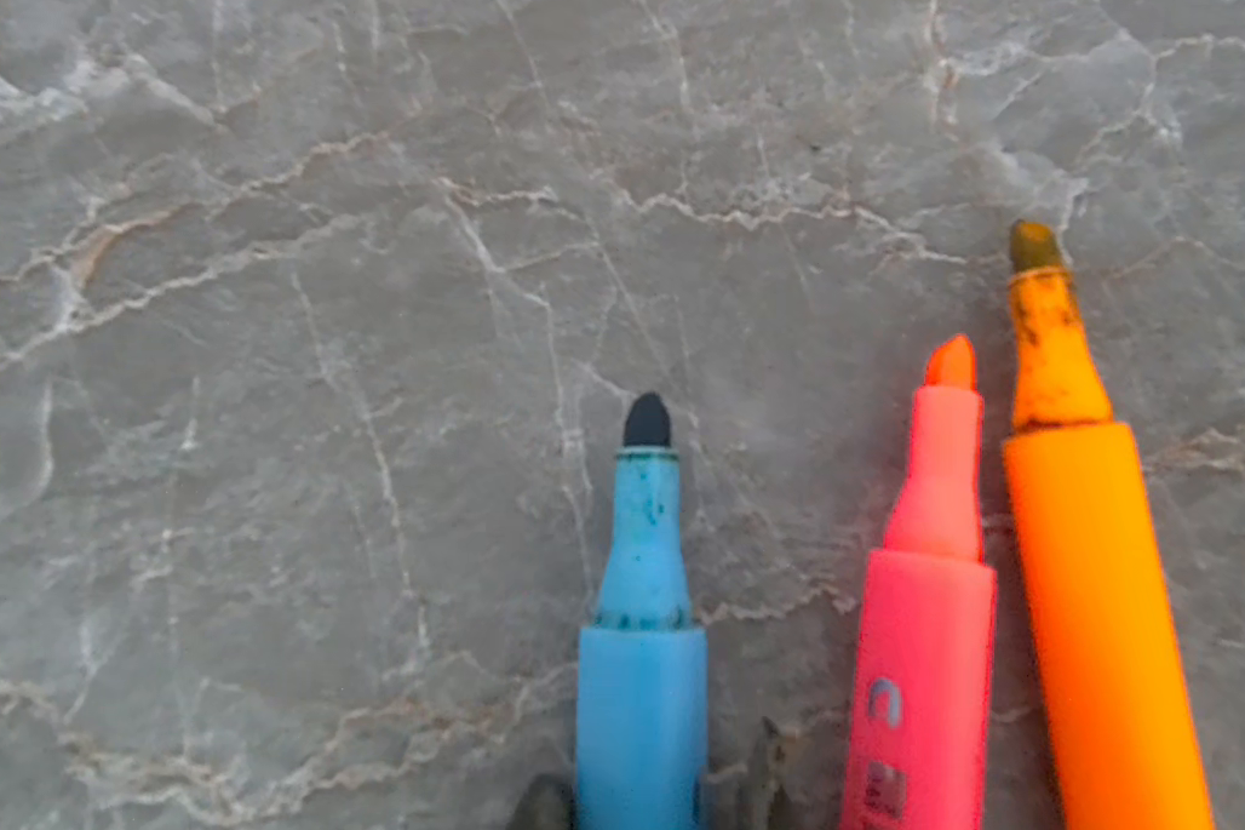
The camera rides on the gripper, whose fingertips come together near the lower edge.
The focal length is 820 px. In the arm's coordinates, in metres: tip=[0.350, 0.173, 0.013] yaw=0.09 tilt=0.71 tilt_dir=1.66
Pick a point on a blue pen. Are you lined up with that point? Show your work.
Blue pen: at (641, 716)
Where the gripper would land, going straight down: (641, 827)
Gap right in the image ≈ 0.000 m
Gap up in the image ≈ 0.013 m
Image right, in the arm's axes = (cos(yaw), sin(yaw)) = (cos(0.09), sin(0.09)) = (0.996, 0.090)
Image up, in the arm's axes = (-sin(yaw), cos(yaw)) = (-0.090, 0.996)
Move = gap right × image right + gap up × image up = 0.000 × (0.996, 0.090) + 0.013 × (-0.090, 0.996) = (-0.001, 0.013) m
New position = tip + move = (0.350, 0.173) + (-0.001, 0.013) = (0.349, 0.186) m
Distance to move = √((-0.001)² + 0.013²) = 0.013 m
Lined up (within 0.02 m)? 0.013 < 0.02, so yes
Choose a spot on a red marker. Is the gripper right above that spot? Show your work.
Red marker: at (924, 651)
Where the gripper would land, going straight down: (641, 827)
Gap right in the image ≈ 0.032 m
Gap up in the image ≈ 0.018 m
Image right, in the arm's axes = (cos(yaw), sin(yaw)) = (cos(0.09), sin(0.09)) = (0.996, 0.090)
Image up, in the arm's axes = (-sin(yaw), cos(yaw)) = (-0.090, 0.996)
Move = gap right × image right + gap up × image up = 0.032 × (0.996, 0.090) + 0.018 × (-0.090, 0.996) = (0.030, 0.021) m
New position = tip + move = (0.350, 0.173) + (0.030, 0.021) = (0.380, 0.194) m
Distance to move = √(0.030² + 0.021²) = 0.037 m
Lined up (within 0.02 m)? 0.037 ≥ 0.02, so no
